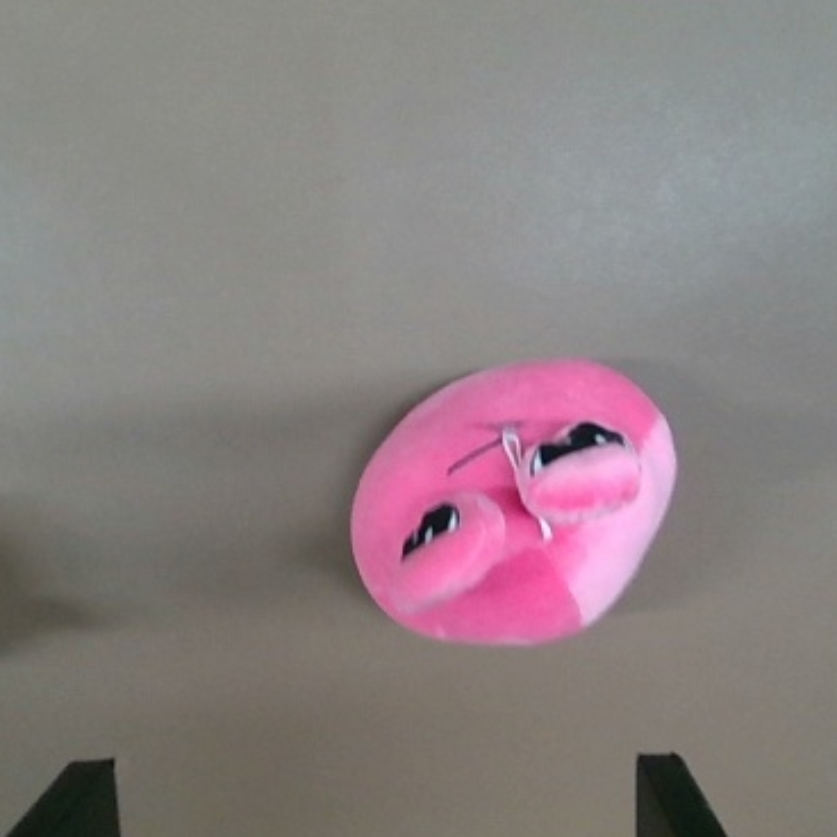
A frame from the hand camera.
The real width of the pink toy at (x=510, y=503) is roughly 167 mm.
The range from the camera to the pink toy at (x=510, y=503) is 416 mm.
